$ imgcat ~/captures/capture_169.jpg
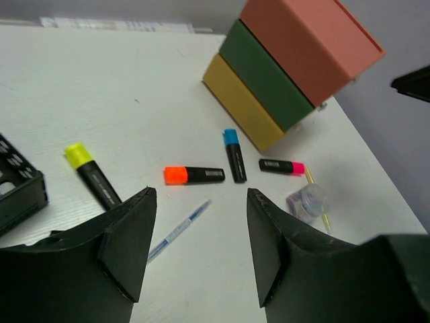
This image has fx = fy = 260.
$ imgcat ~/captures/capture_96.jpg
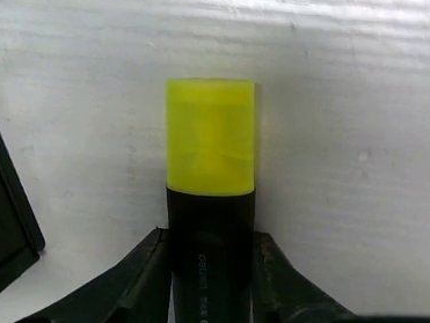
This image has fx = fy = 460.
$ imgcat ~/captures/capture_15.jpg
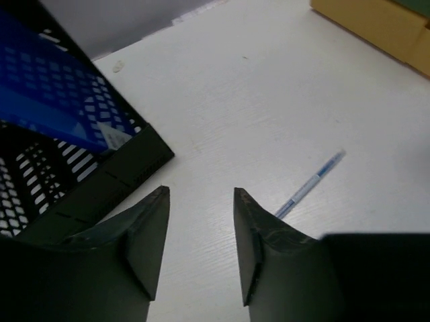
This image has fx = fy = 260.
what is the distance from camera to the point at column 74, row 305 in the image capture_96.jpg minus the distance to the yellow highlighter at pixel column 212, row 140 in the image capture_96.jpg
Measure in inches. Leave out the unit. -1.7
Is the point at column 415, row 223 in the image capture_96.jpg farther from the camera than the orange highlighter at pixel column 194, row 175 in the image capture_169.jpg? Nope
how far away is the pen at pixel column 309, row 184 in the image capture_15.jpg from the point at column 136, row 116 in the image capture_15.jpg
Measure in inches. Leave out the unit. 12.1
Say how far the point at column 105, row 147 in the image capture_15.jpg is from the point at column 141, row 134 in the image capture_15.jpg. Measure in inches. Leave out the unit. 1.9
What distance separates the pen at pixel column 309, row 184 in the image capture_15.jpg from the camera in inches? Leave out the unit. 13.9
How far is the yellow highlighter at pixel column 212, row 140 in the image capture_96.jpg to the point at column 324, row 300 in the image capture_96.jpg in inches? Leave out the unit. 2.3
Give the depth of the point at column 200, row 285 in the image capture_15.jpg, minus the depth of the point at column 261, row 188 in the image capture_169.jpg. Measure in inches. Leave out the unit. -6.3
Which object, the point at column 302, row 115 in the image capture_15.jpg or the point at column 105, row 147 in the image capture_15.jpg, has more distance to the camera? point at column 302, row 115 in the image capture_15.jpg
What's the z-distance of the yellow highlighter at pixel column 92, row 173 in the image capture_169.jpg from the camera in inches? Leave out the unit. 14.0
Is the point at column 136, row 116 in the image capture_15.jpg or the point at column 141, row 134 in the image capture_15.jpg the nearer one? point at column 141, row 134 in the image capture_15.jpg
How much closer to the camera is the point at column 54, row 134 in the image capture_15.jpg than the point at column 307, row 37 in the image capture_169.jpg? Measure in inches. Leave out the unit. 3.4
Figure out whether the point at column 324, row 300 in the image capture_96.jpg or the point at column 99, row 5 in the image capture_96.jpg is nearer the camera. point at column 324, row 300 in the image capture_96.jpg
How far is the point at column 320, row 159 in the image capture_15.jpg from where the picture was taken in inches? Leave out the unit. 14.3
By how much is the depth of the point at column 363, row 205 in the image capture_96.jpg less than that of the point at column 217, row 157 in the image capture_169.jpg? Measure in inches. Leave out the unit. 13.3
